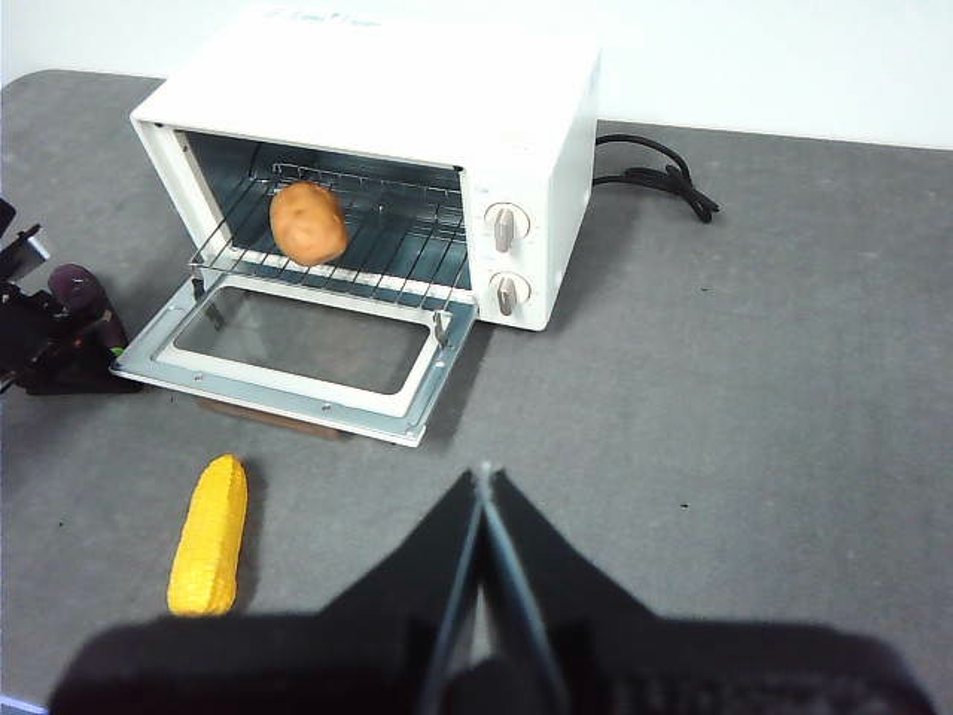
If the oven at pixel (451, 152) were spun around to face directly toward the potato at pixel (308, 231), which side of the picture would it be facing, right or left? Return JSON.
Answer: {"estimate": "left"}
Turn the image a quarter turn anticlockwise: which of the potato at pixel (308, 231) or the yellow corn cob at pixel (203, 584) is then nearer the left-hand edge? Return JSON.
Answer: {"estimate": "the potato"}
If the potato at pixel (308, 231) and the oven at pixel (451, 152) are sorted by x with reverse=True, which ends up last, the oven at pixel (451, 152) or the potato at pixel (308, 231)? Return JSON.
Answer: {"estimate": "the potato"}
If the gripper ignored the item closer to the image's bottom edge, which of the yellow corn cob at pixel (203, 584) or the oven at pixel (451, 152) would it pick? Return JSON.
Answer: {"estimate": "the oven"}
